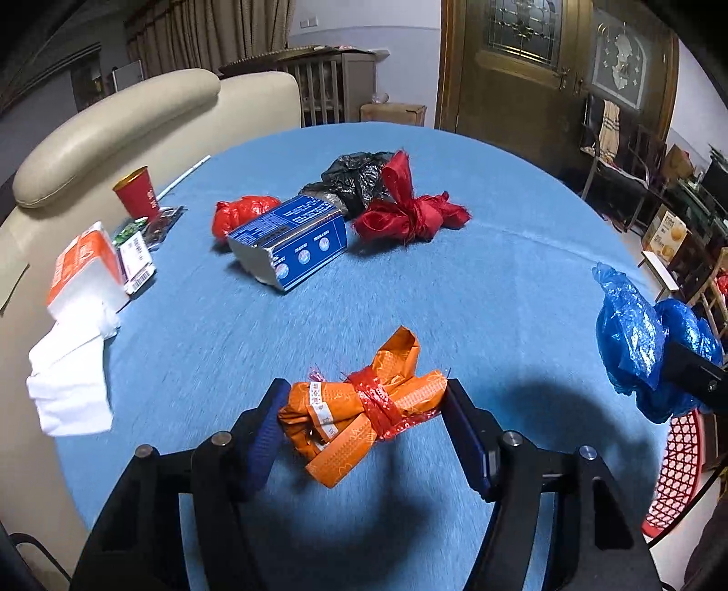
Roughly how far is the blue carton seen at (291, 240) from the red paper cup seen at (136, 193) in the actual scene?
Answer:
329 millimetres
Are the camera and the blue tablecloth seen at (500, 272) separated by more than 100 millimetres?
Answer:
yes
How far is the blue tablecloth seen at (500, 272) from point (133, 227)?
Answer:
504 millimetres
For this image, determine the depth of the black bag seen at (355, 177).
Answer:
280 millimetres
